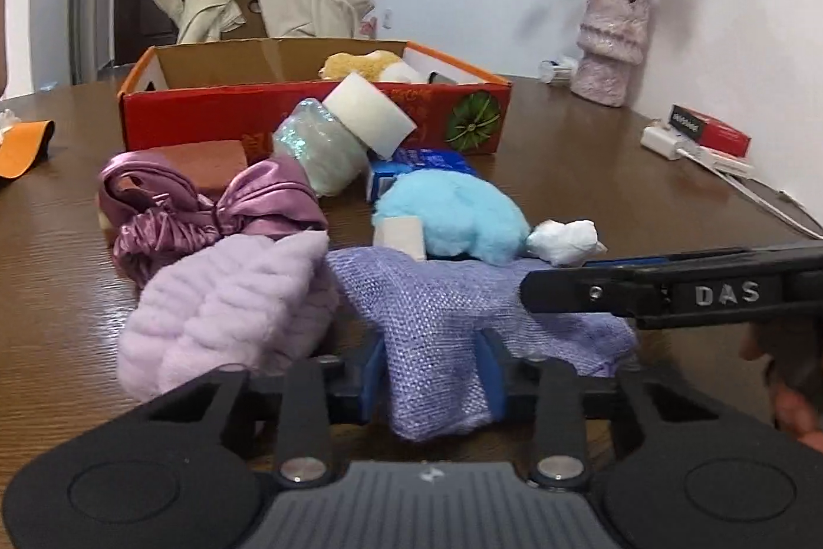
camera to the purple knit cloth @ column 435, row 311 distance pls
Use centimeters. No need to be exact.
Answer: It's about 15cm away.
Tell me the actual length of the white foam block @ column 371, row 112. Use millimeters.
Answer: I'd say 57mm.
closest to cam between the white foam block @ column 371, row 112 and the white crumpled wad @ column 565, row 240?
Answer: The white crumpled wad is nearer.
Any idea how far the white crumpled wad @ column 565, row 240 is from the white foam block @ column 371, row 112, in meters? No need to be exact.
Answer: Approximately 0.14m.
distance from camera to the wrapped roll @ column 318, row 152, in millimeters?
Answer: 263mm from the camera.
